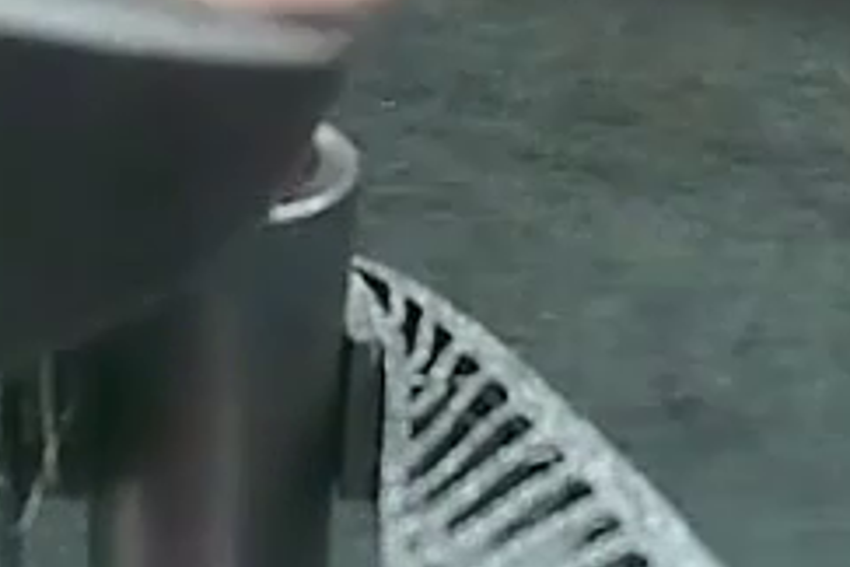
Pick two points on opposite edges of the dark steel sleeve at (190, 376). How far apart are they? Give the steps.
Physical span ~ 1.9 cm
Edges: (93, 369), (341, 387)
Apparent span = sqrt((341 - 93)**2 + (387 - 369)**2) = 249 px
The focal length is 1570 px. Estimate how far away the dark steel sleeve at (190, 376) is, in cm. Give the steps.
Distance = focal length * physical span / apparent span = 1570 * 1.9 / 249 = 12.0 cm
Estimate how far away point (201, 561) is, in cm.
12.1
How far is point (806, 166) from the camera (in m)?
0.221
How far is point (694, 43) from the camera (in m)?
0.237
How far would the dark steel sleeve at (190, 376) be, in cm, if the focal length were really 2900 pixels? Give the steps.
Distance = focal length * physical span / apparent span = 2900 * 1.9 / 249 = 22.1 cm
